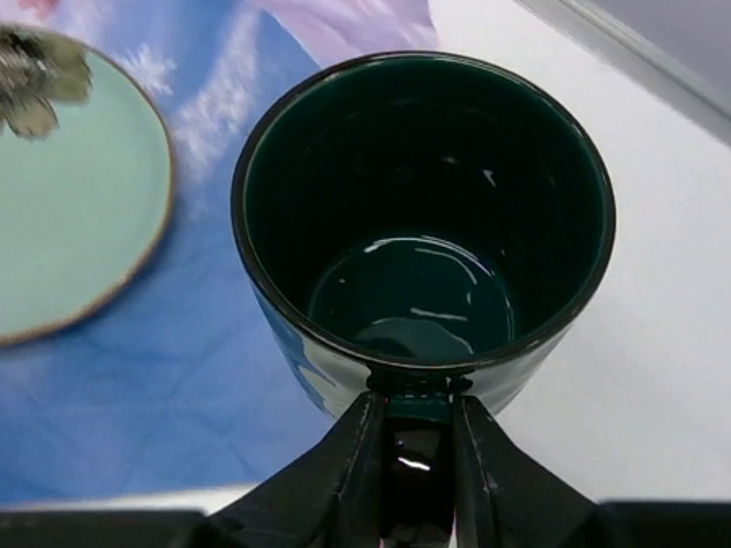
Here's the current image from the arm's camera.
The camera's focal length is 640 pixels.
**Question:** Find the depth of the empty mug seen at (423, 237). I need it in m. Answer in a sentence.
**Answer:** The z-distance from the camera to the empty mug seen at (423, 237) is 0.204 m.

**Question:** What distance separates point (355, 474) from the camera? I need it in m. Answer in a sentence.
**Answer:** The z-distance from the camera to point (355, 474) is 0.093 m.

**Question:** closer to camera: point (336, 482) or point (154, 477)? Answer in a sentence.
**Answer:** In this photo, of point (336, 482) and point (154, 477), the one closer to the camera is point (336, 482).

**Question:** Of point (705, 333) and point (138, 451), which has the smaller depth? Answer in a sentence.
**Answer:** Out of point (705, 333) and point (138, 451), closest to the camera is point (138, 451).

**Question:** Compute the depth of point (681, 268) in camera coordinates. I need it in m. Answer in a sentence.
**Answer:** In camera coordinates, point (681, 268) has a depth of 0.430 m.

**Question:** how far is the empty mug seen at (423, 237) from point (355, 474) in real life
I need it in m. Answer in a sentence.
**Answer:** The vector from point (355, 474) to the empty mug seen at (423, 237) has a length of 0.120 m.

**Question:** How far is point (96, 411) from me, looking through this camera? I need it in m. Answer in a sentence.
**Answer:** Point (96, 411) sits 0.349 m from the camera.

